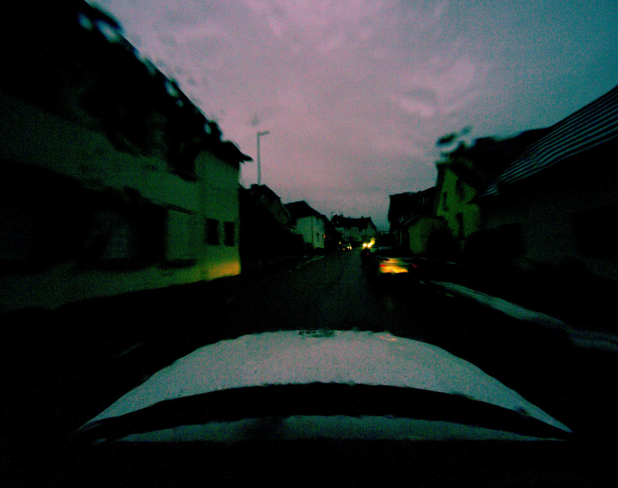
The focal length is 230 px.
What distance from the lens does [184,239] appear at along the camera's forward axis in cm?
781

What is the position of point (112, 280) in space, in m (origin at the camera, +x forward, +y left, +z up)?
(5.47, 4.75, -0.88)

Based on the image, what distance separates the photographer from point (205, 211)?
346 inches

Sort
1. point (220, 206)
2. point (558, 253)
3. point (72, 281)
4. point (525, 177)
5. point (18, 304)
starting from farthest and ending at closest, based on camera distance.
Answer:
point (220, 206) > point (525, 177) > point (558, 253) > point (72, 281) > point (18, 304)

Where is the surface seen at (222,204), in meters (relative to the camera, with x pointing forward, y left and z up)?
(10.04, 3.96, 1.64)

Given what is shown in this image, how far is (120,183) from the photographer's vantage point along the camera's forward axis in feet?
18.9

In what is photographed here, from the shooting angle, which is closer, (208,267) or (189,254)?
(189,254)

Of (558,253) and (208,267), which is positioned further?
(208,267)

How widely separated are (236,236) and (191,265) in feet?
10.8

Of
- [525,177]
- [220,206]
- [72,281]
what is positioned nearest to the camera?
[72,281]

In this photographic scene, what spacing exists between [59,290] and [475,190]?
17090 millimetres

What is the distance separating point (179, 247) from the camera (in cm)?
757

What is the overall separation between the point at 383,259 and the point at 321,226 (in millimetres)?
29486

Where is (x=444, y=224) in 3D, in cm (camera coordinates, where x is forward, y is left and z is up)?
(1970, -1121, 153)

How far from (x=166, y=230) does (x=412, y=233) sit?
72.3ft

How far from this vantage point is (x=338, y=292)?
24.7 feet

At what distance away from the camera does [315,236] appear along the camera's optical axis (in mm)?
34403

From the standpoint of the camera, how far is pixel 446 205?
19312mm

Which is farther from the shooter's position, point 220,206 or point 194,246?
point 220,206

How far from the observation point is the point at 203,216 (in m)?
8.74

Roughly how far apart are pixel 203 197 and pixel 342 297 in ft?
20.8

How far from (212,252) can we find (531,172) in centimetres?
1119

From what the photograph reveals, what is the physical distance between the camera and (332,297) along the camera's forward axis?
22.3ft
